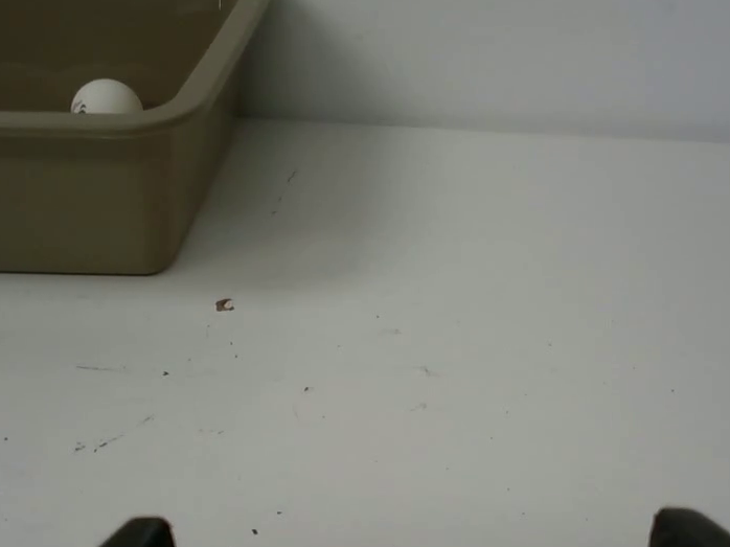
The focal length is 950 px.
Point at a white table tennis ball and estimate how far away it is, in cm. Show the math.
Location: (107, 96)
Opposite edges: (74, 96), (137, 96)
Apparent size = 137 - 74 = 63 px
True size ≈ 3.4 cm
Depth = focal length × true size / apparent size = 950 × 3.4 / 63 = 51.3 cm
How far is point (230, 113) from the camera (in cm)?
55.1
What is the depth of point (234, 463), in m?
0.345
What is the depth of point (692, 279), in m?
0.438
